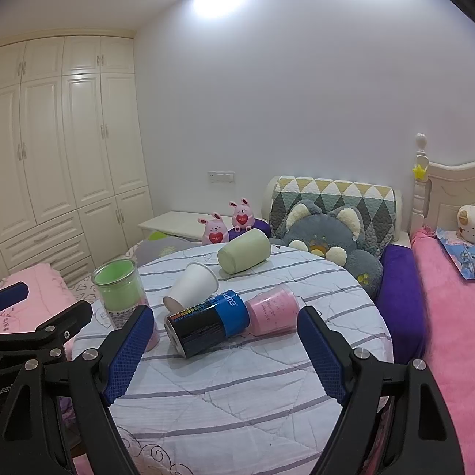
In the real world, how wide is the pink cup at (274, 310)? No need to be exact. To fit around the pink cup at (274, 310), the fingers should spread 7 cm.
Depth comparison between the white paper cup at (196, 282) and the dark can: which is farther? Measured from the camera, the farther of the white paper cup at (196, 282) and the dark can is the white paper cup.
For this image, determine the depth of the pink cup at (274, 310). No need to be exact. The pink cup at (274, 310) appears at a camera distance of 30 cm.
what depth is the striped blue-white cloth at
No need to be exact. The range from the camera to the striped blue-white cloth is 21 cm.
